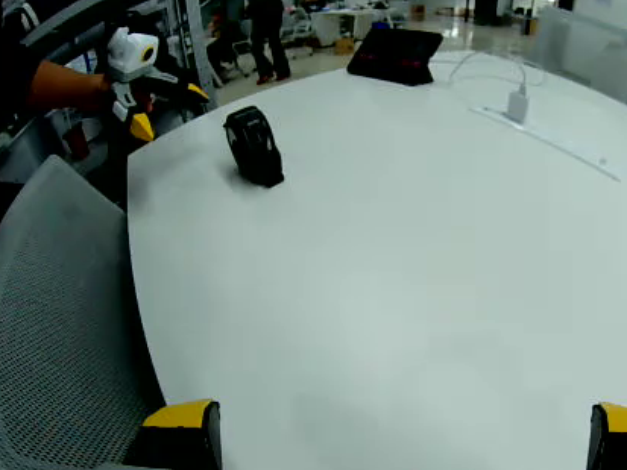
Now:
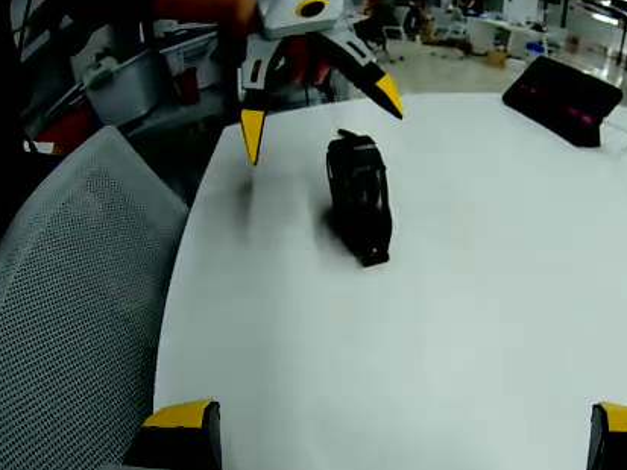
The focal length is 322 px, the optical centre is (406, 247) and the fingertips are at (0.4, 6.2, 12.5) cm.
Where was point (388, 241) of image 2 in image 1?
[280, 168]
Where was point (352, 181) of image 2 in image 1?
[248, 130]
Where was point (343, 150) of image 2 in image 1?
[238, 117]
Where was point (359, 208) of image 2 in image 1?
[256, 152]
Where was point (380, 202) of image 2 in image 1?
[269, 144]
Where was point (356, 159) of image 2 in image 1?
[247, 118]
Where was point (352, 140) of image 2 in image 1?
[242, 110]
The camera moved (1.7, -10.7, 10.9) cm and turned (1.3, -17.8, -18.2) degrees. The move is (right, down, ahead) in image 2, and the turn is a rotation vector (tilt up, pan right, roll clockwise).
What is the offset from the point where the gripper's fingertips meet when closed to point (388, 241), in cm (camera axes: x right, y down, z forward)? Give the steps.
Match in image 1: (280, 168)
Lens distortion: too large to triangulate
Estimated depth: about 27.6 cm
Right of the camera = (x - centre x) * depth / focal length = (388 - 406) * 27.6 / 322 = -1.5 cm
Down from the camera = (y - centre y) * depth / focal length = (241 - 247) * 27.6 / 322 = -0.5 cm
From the fingertips = (right, down, depth) - fingertips = (-1.5, -0.5, 27.6) - (0.4, 6.2, 12.5) = (-1.9, -6.7, 15.1) cm
Would the fingertips close on that exact spot? no
